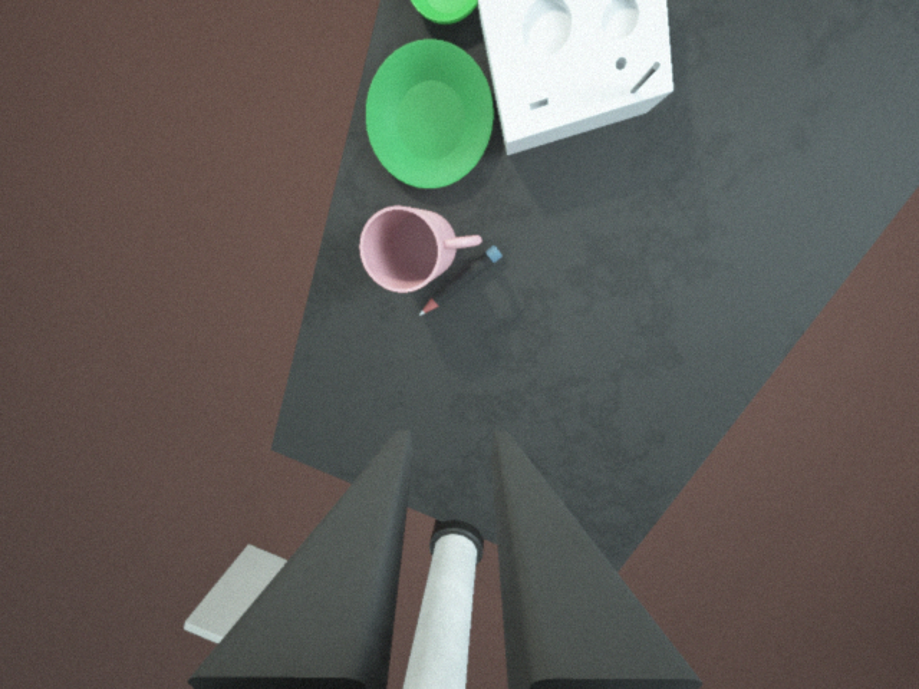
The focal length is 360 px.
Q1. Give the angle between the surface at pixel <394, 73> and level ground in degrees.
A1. 27 degrees

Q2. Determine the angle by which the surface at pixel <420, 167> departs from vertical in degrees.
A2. 62 degrees

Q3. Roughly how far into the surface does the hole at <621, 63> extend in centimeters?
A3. 1 cm

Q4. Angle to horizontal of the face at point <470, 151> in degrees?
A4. 27 degrees

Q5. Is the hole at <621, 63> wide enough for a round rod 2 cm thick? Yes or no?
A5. No

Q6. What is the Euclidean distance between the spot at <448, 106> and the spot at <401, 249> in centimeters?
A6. 17 cm

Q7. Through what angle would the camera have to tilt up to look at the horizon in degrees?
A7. 70 degrees

